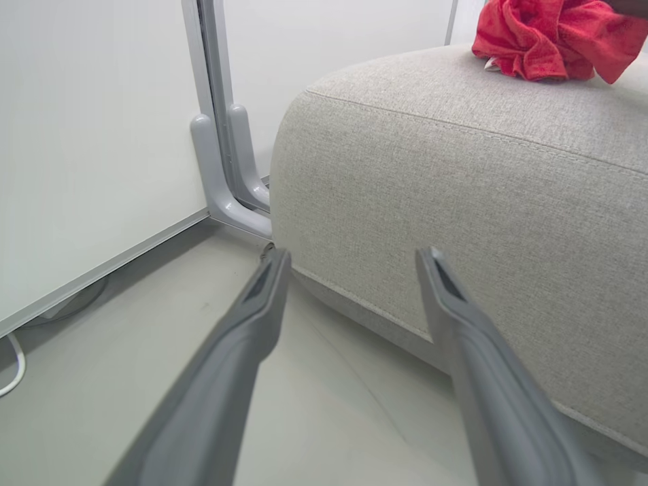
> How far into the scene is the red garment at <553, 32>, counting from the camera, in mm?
Maybe 269 mm.
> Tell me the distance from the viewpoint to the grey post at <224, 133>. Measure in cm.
That's 61.7 cm.
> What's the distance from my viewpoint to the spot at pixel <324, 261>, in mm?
Around 398 mm.
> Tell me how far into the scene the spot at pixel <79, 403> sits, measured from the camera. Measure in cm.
Somewhere near 43.1 cm.
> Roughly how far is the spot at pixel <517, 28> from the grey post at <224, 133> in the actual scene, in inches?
About 19.3 in, straight-line.
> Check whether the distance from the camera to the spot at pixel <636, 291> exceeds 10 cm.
Yes.
